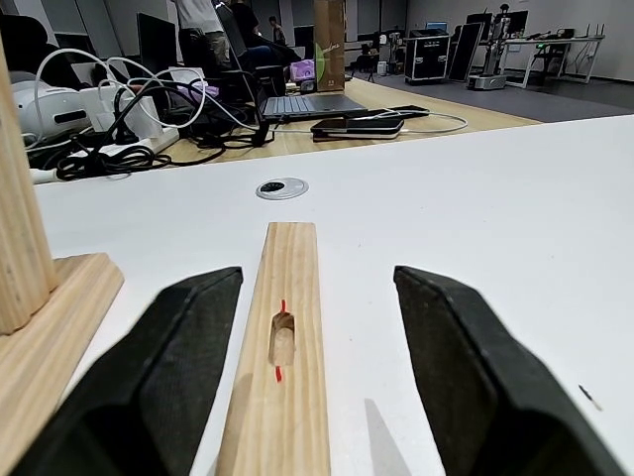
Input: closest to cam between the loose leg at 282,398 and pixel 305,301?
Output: the loose leg at 282,398
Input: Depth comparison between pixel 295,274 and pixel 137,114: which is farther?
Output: pixel 137,114
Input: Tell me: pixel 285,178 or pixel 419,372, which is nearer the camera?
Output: pixel 419,372
